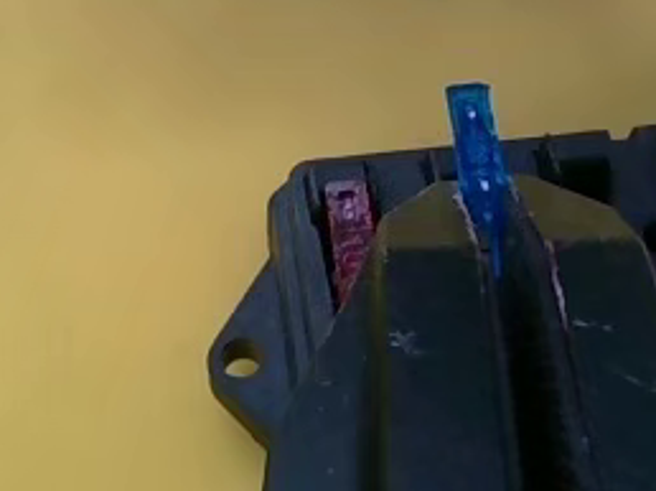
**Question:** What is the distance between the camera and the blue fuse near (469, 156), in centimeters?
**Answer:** 10

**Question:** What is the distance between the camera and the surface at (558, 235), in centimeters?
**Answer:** 8

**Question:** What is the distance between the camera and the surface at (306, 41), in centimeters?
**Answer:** 17

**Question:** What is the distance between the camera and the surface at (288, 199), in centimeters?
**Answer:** 14

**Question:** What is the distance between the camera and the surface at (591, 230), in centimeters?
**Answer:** 8

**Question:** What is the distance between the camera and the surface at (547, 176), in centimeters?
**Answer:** 14

